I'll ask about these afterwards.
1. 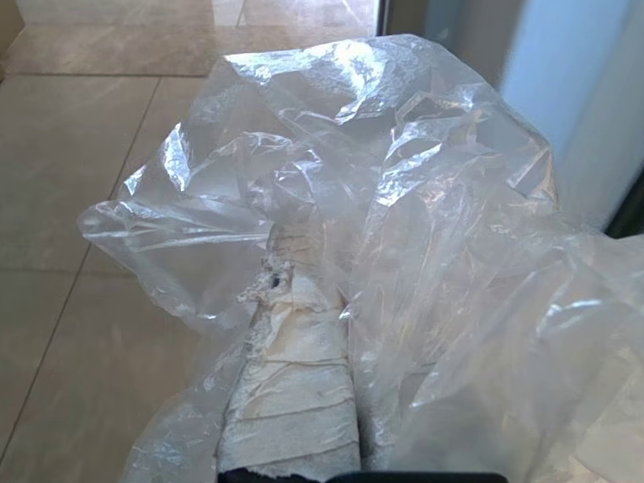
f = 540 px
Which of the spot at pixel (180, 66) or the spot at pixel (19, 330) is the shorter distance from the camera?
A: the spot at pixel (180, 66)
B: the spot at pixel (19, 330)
B

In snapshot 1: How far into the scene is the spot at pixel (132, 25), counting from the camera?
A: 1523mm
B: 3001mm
A

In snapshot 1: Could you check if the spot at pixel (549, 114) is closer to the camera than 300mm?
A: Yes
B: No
B

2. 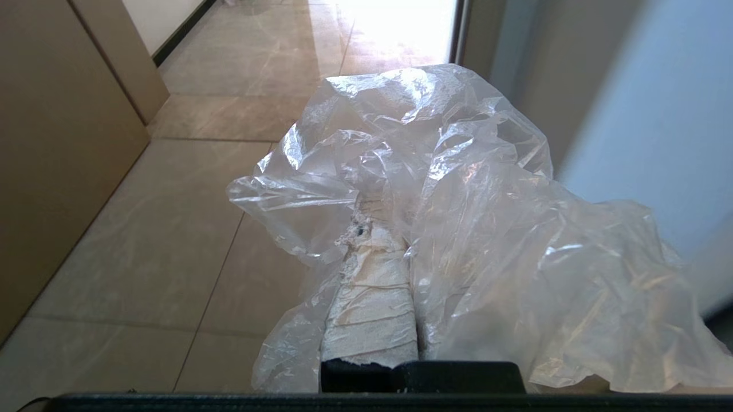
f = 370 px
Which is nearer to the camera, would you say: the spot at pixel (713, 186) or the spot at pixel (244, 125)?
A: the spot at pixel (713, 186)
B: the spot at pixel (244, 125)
A

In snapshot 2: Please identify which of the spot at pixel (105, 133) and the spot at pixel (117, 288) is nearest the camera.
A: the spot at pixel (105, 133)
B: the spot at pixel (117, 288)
B

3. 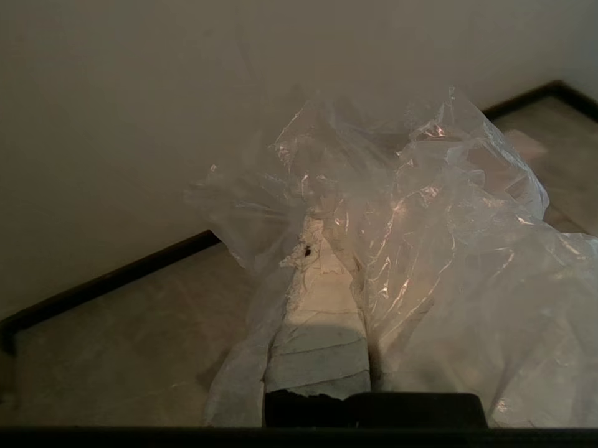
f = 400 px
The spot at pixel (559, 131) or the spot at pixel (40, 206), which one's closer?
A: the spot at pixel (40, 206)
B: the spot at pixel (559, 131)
A

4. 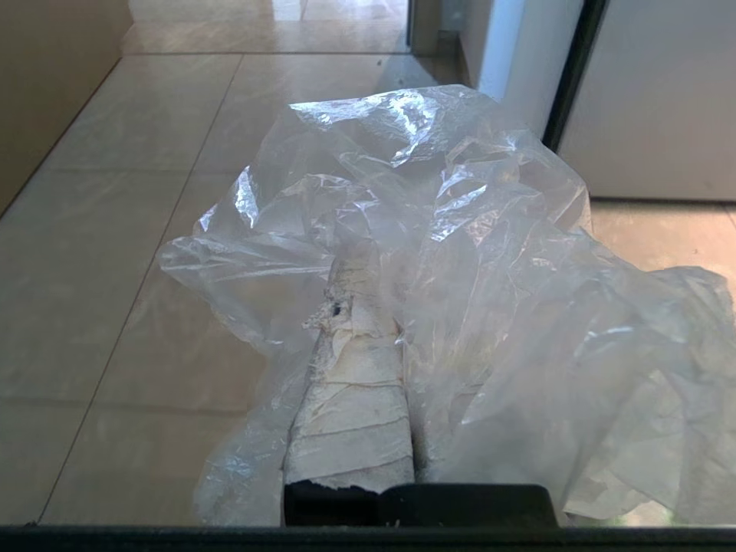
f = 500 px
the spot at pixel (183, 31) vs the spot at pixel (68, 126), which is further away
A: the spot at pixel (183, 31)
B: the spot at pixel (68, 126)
A

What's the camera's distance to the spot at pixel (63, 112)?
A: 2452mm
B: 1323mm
B

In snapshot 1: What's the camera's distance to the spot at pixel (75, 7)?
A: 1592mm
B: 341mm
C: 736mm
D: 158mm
A

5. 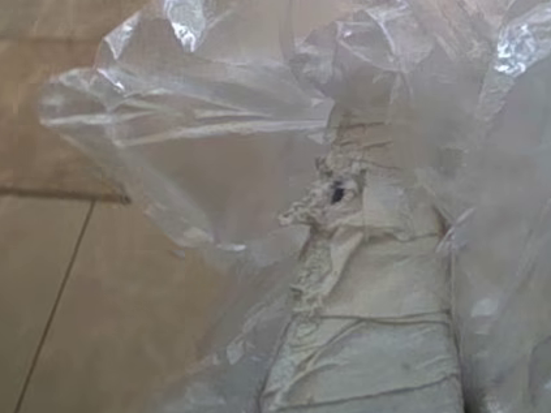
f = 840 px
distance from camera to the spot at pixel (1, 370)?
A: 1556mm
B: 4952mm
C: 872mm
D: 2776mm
C

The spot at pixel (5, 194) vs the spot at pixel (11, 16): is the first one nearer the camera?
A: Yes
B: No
A

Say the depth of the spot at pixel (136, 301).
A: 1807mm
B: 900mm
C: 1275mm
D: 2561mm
B

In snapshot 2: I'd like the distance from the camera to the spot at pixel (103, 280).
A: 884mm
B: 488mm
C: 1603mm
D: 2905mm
A

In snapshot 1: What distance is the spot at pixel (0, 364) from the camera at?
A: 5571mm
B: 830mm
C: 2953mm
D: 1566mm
B

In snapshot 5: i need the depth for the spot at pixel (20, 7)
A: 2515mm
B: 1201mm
B

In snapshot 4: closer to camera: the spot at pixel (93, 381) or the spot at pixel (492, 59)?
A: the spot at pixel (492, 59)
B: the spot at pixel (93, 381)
B

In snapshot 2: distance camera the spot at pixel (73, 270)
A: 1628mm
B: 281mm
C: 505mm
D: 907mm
D

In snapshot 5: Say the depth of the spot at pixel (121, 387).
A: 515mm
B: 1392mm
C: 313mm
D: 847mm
D

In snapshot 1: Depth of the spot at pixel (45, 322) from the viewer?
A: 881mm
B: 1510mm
A

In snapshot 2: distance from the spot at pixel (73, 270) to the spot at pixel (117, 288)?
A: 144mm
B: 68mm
A

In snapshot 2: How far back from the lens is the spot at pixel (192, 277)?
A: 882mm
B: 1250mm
A

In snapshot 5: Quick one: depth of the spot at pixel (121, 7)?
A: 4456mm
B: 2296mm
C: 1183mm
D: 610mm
C

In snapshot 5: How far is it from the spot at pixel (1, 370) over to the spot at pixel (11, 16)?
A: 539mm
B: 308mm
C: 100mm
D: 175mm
A

